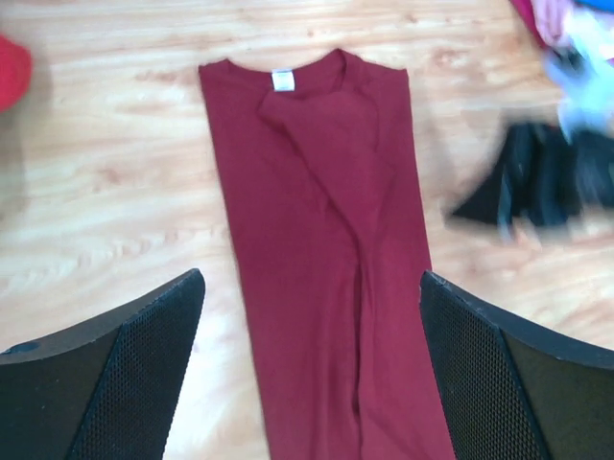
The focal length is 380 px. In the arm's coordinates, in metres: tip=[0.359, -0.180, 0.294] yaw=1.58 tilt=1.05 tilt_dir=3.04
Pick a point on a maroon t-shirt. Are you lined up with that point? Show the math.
Maroon t-shirt: at (327, 268)
Going straight down, the gripper lands at: (264, 294)
Offset right in the image: about 0.073 m
Offset up in the image: about 0.030 m
Image right, in the arm's axes = (cos(yaw), sin(yaw)) = (cos(1.58), sin(1.58)) = (-0.009, 1.000)
Image up, in the arm's axes = (-sin(yaw), cos(yaw)) = (-1.000, -0.009)
Move = offset right * image right + offset up * image up = 0.073 * (-0.009, 1.000) + 0.030 * (-1.000, -0.009) = (-0.031, 0.073) m
New position = tip + move = (0.359, -0.180) + (-0.031, 0.073) = (0.328, -0.107) m
Length of the move = sqrt((-0.031)^2 + 0.073^2) = 0.079 m
Lined up (within 0.02 m)? 0.079 >= 0.02, so no
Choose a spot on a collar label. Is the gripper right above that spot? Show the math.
Collar label: at (281, 80)
Going straight down, the gripper lands at: (264, 294)
Offset right in the image: about 0.013 m
Offset up in the image: about 0.261 m
Image right, in the arm's axes = (cos(yaw), sin(yaw)) = (cos(1.58), sin(1.58)) = (-0.009, 1.000)
Image up, in the arm's axes = (-sin(yaw), cos(yaw)) = (-1.000, -0.009)
Move = offset right * image right + offset up * image up = 0.013 * (-0.009, 1.000) + 0.261 * (-1.000, -0.009) = (-0.261, 0.011) m
New position = tip + move = (0.359, -0.180) + (-0.261, 0.011) = (0.098, -0.169) m
Length of the move = sqrt((-0.261)^2 + 0.011^2) = 0.261 m
Lined up (within 0.02 m)? 0.261 >= 0.02, so no
